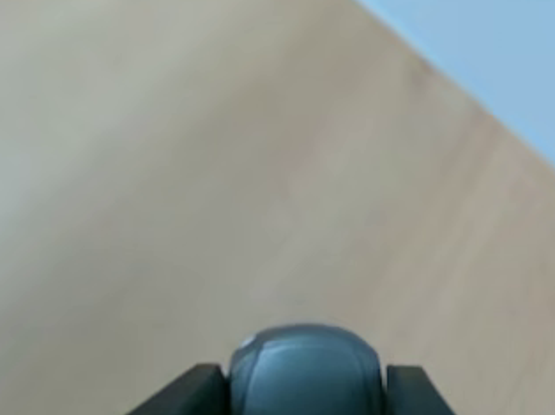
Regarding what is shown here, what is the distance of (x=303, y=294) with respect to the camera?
25.8 centimetres

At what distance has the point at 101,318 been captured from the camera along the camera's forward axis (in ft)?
0.783

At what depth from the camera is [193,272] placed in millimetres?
252

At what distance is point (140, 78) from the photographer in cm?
27.6

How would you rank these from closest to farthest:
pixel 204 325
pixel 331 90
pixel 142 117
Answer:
pixel 204 325, pixel 142 117, pixel 331 90

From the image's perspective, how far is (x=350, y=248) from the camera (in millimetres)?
270

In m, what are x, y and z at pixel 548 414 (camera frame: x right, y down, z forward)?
(0.109, 0.084, 0.263)

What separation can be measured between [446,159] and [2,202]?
175 mm

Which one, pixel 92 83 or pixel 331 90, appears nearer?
pixel 92 83

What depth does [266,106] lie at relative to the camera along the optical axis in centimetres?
28.5

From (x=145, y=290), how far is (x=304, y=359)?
0.144 m

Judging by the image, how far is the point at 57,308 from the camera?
237mm

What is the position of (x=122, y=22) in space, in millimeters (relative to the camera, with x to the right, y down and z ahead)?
(-60, -74, 284)

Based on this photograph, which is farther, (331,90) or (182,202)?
(331,90)

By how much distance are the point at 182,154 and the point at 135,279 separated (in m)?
0.052

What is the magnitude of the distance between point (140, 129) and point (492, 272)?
153 millimetres

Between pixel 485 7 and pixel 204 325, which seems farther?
pixel 485 7

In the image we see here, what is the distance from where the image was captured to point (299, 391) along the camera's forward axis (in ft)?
0.350

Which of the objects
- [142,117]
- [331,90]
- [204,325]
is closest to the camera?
[204,325]

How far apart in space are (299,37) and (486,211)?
0.368ft

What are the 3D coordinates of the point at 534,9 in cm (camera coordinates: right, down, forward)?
(10.2, -7.9, 26.0)

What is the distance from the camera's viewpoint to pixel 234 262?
25.6cm

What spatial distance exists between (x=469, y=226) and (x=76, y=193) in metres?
0.156
